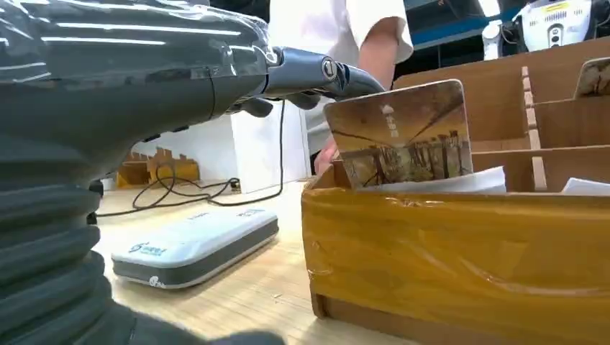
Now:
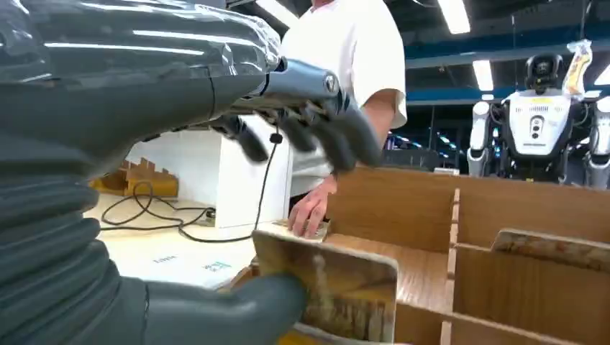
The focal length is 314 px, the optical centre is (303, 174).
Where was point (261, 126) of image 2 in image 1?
hidden
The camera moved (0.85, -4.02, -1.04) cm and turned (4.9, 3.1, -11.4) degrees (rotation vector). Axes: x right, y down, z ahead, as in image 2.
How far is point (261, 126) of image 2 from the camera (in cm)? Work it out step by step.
Same point in image 1: hidden, so can't triangulate
Depth ≈ 64.5 cm
